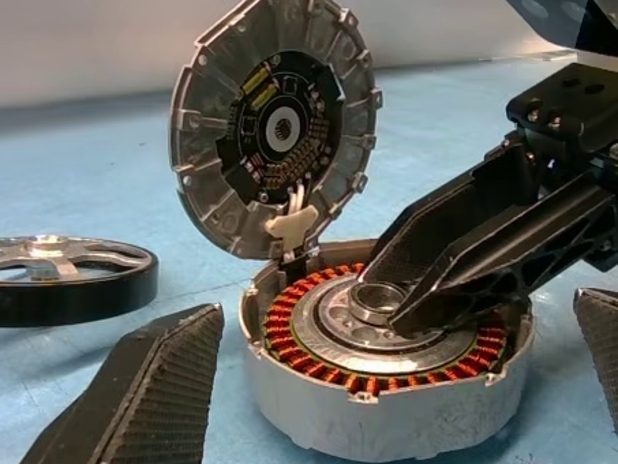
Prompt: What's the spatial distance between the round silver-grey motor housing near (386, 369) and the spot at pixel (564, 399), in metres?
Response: It's about 0.067 metres.

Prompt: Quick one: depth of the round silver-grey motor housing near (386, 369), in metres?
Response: Approximately 0.151 metres.

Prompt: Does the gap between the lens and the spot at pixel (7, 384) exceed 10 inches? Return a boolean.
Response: false

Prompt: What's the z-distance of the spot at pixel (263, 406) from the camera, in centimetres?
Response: 15.9 centimetres from the camera.

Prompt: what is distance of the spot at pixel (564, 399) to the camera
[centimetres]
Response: It's 17.1 centimetres away.

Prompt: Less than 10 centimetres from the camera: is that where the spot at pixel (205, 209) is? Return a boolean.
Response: false

